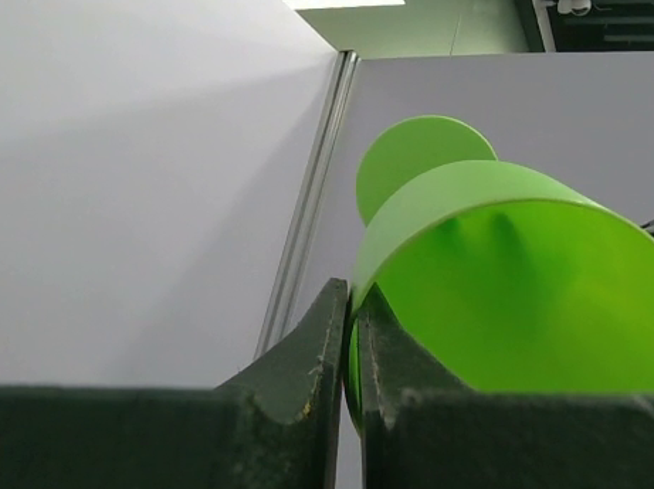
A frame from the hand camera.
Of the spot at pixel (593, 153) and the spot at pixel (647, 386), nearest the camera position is the spot at pixel (647, 386).
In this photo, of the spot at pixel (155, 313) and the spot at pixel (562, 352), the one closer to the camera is the spot at pixel (562, 352).
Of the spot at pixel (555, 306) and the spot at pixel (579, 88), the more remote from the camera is the spot at pixel (579, 88).
